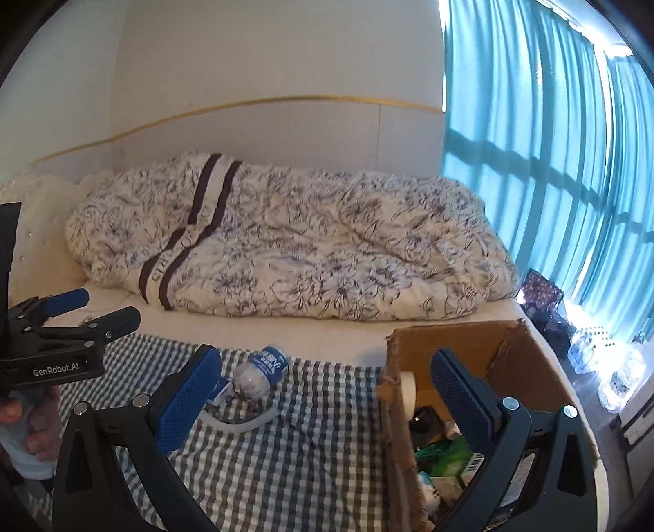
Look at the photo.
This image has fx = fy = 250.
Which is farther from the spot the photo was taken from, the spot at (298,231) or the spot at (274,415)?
the spot at (298,231)
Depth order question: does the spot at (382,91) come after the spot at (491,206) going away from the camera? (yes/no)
no
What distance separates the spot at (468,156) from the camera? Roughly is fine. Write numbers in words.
forty-two inches
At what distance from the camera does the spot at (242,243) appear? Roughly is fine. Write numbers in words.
twenty-nine inches
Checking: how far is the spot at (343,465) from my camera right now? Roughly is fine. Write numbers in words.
eleven inches
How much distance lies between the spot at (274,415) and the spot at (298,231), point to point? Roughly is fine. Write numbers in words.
twenty-one inches
